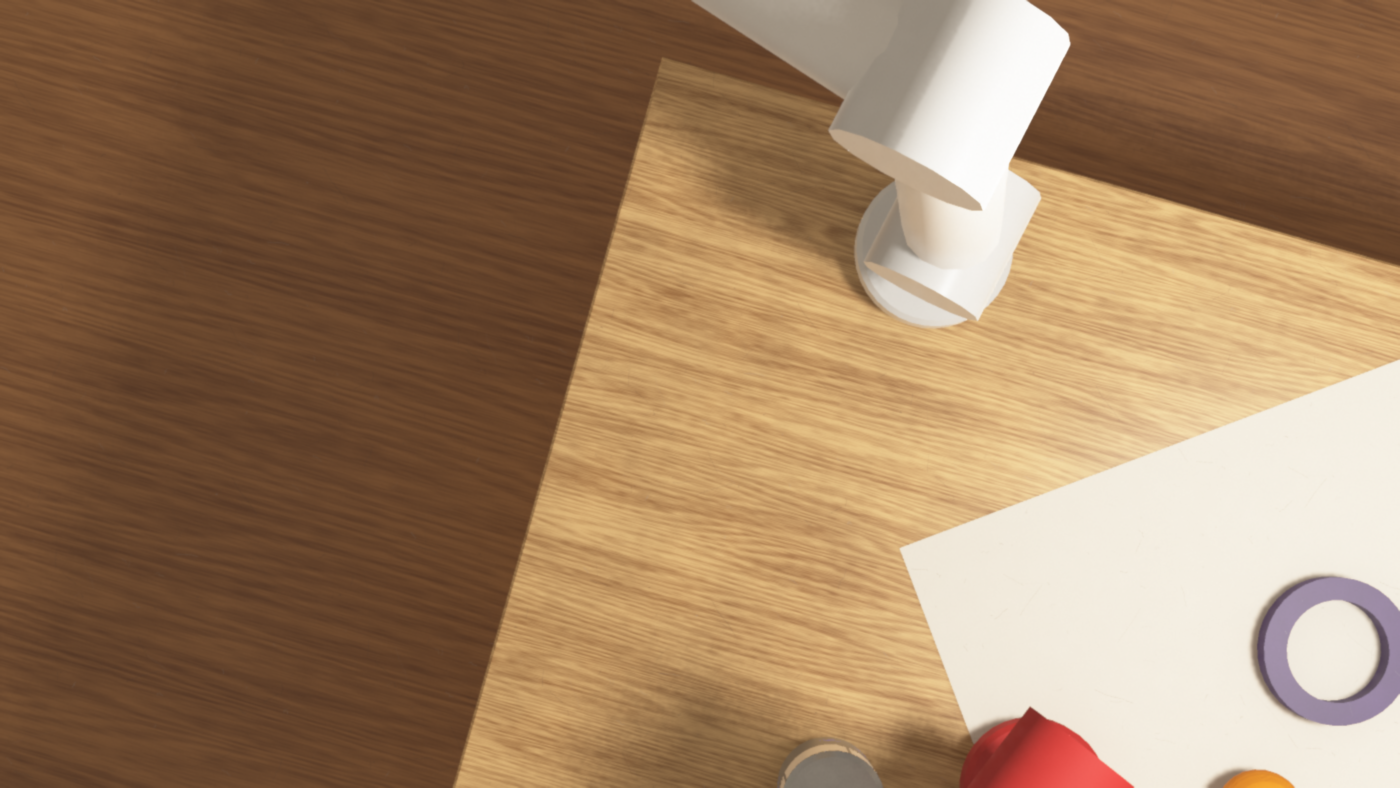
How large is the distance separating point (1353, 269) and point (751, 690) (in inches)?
21.84

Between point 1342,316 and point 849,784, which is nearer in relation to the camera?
point 849,784

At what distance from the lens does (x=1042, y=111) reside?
2610 mm

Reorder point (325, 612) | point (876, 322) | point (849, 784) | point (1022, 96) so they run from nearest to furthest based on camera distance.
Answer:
point (1022, 96) → point (849, 784) → point (876, 322) → point (325, 612)

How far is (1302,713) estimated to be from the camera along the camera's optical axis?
1893 mm

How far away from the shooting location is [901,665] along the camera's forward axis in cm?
191.9

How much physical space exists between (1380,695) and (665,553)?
1.776 ft

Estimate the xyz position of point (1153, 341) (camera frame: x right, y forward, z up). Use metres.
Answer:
(0.342, 1.928, 0.040)

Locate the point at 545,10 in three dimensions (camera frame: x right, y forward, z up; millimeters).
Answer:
(-158, 2614, 393)

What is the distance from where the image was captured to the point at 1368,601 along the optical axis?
6.221 ft

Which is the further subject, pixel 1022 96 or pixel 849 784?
pixel 849 784

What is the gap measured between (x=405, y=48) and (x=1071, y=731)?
3.630 ft

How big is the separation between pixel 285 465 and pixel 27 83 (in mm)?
473

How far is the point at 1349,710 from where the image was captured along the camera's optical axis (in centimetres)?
189.3

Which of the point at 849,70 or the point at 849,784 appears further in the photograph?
the point at 849,784

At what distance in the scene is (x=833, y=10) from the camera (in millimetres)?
1291

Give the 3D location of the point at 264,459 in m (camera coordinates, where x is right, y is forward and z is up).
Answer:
(-0.443, 2.597, -0.067)

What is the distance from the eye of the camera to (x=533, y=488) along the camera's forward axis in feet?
8.516

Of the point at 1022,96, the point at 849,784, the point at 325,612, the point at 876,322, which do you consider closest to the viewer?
the point at 1022,96

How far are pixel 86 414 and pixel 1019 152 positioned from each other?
0.987m

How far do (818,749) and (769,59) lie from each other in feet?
3.225

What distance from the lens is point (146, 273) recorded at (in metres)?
2.604

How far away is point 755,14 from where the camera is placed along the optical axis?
1315 millimetres
